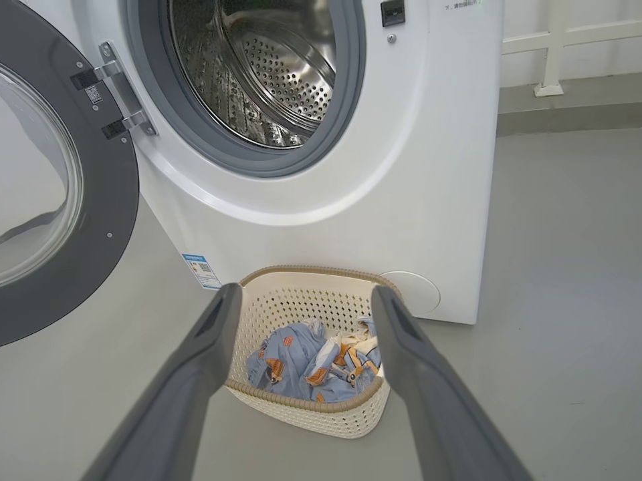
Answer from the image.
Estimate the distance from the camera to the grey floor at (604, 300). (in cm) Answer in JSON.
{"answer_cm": 54}
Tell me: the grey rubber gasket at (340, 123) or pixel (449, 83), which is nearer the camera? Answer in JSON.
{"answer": "pixel (449, 83)"}
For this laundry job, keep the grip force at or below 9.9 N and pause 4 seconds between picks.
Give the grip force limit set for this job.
9.9 N
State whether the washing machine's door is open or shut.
The washing machine's door is open.
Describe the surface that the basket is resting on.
The basket is resting on a smooth, plain grey floor.
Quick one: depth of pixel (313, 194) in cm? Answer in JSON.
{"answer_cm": 49}
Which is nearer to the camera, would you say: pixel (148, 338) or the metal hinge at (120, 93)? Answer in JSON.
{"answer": "metal hinge at (120, 93)"}
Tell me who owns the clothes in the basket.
The photo doesn't show who owns the clothes, so I can't tell.
